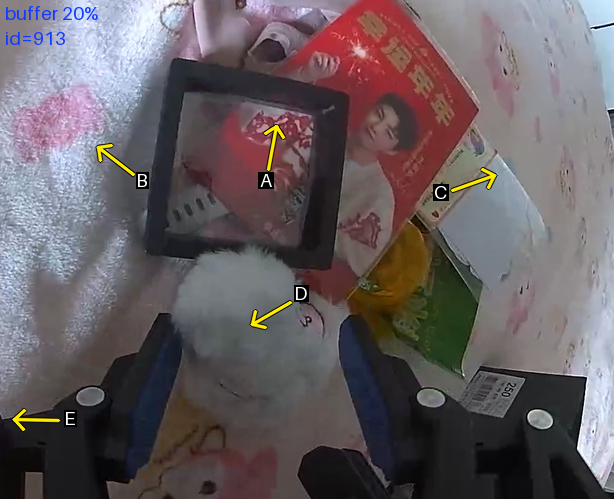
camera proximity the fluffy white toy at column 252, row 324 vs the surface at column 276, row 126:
The fluffy white toy at column 252, row 324
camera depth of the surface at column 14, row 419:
6.2 centimeters
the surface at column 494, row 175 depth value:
24.2 centimeters
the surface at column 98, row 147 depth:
10.9 centimeters
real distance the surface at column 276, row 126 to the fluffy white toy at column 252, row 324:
7.8 centimeters
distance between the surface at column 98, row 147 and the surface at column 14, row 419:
8.7 centimeters
